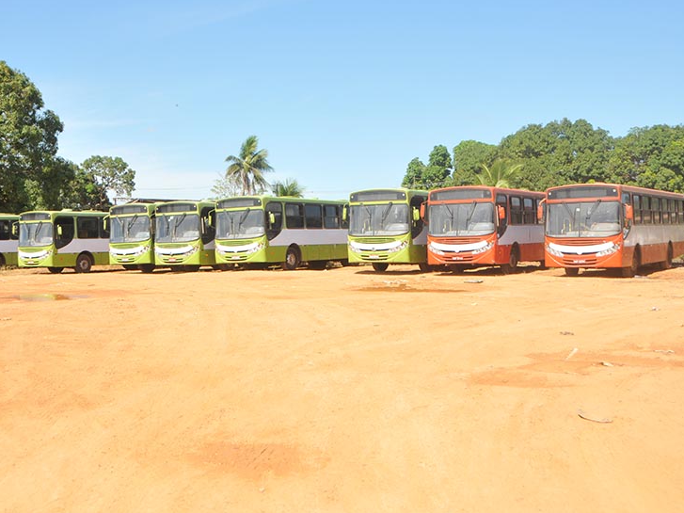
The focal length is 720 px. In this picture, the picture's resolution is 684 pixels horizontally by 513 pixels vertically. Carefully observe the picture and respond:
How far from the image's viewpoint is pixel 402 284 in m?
19.0

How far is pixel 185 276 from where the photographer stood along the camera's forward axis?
2495 cm

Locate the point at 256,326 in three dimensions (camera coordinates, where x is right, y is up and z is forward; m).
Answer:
(-1.30, -1.06, 10.96)

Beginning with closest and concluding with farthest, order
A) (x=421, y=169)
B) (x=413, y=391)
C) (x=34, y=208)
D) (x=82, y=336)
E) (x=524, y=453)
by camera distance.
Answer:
(x=524, y=453) < (x=413, y=391) < (x=82, y=336) < (x=34, y=208) < (x=421, y=169)

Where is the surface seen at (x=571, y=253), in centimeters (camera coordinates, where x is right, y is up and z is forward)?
(661, 8, 2114)

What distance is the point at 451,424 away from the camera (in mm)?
5828

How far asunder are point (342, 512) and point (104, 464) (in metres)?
1.85

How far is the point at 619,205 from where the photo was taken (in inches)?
811

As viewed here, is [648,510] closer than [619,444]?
Yes

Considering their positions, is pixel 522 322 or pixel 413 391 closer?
pixel 413 391

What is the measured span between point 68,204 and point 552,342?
35.5 meters

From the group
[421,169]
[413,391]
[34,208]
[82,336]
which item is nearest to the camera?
[413,391]

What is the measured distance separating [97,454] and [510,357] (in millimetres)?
5012

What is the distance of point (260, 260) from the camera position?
86.5 feet

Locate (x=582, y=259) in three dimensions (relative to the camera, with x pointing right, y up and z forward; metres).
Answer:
(6.86, -0.08, 20.93)

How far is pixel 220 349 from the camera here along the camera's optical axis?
9.02 meters

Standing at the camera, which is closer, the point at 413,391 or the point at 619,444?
the point at 619,444

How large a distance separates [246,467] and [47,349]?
4909 mm

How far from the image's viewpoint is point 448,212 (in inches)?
894

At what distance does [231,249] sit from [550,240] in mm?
11544

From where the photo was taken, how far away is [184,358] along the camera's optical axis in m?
8.51

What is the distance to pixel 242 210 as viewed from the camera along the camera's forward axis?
26.7 meters

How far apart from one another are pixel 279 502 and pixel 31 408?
310cm
